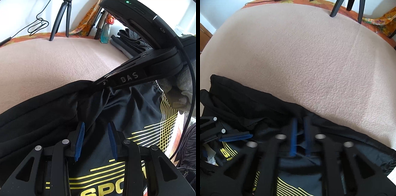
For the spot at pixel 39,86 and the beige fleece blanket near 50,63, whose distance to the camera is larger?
beige fleece blanket near 50,63

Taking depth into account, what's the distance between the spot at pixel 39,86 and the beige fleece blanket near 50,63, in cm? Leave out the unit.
7.5

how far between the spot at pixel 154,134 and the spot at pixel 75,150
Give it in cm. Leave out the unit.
17.8

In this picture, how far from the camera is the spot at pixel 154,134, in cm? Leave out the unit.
16.6

